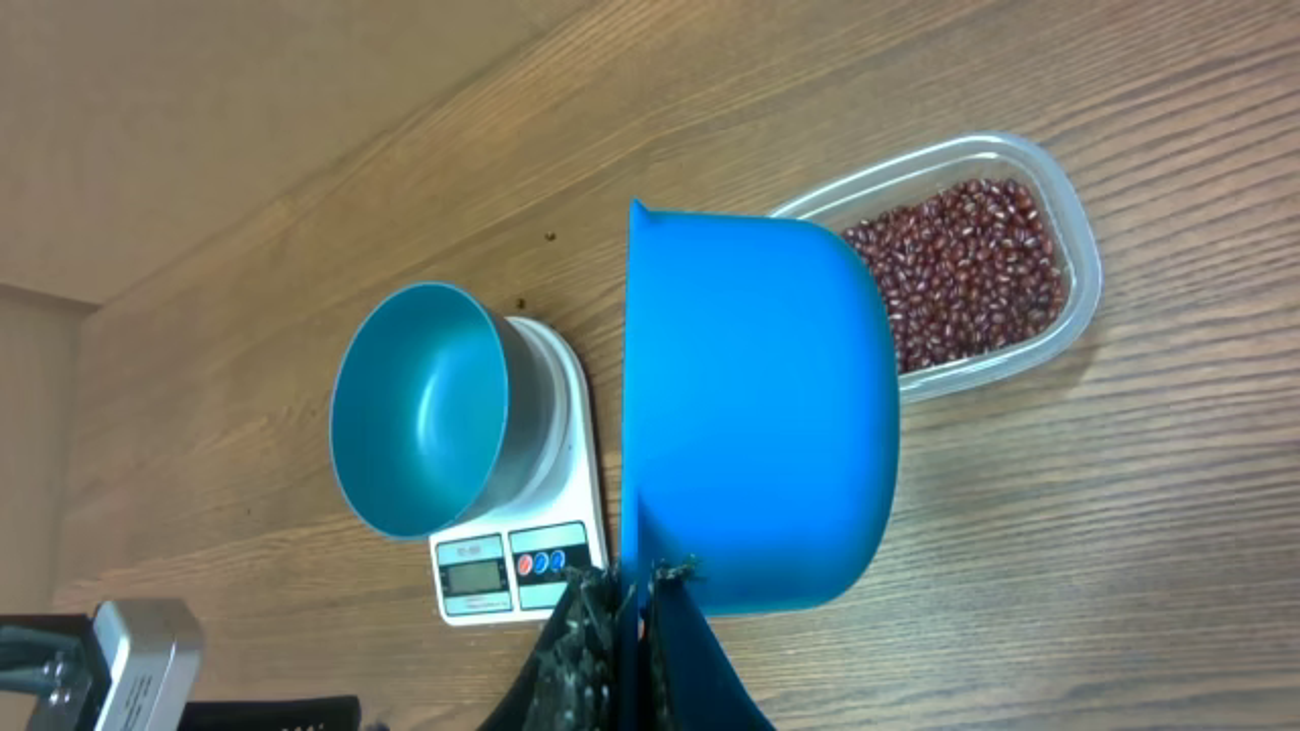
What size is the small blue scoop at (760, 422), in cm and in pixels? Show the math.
Actual span: about 6.4 cm
Opposite edges: (757, 611), (765, 219)
Span in the image = sqrt((765 - 757)^2 + (611 - 219)^2) = 392 px
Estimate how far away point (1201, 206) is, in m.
0.320
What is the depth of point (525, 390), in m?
0.404
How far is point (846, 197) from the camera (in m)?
0.345
